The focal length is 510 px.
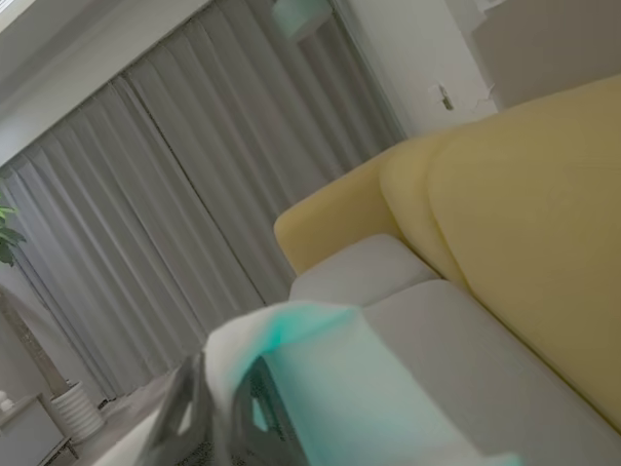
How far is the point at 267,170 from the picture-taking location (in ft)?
12.19

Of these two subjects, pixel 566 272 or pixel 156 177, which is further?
pixel 156 177

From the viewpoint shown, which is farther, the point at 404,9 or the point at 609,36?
the point at 404,9

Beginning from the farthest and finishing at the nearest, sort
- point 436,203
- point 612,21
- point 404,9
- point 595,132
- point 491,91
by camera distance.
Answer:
point 404,9 → point 491,91 → point 436,203 → point 612,21 → point 595,132

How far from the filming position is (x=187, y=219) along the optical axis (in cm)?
375.6

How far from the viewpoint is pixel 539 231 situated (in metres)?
0.71

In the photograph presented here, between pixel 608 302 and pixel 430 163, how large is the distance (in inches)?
37.87

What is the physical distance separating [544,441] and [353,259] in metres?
1.71

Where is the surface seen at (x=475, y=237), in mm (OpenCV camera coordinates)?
(328, 15, 1110)

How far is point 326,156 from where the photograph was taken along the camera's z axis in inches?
145.58

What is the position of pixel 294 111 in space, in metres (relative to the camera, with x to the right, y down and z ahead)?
(-0.127, -0.811, 3.666)

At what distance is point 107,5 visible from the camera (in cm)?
339.0

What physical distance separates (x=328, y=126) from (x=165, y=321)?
73.58 inches

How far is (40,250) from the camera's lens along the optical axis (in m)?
3.79

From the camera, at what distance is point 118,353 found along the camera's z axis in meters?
3.88

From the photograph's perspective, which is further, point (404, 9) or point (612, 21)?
point (404, 9)

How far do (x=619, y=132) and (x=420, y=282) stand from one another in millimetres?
1082

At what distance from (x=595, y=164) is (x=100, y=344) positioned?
398.1 cm

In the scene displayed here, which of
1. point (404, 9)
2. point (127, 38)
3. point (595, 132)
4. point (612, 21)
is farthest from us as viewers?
point (127, 38)

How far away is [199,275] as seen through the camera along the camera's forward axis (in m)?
3.80

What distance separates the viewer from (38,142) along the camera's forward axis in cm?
369.2

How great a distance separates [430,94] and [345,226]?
0.75 m

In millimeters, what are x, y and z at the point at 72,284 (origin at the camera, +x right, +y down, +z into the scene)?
(-1905, 388, 3825)
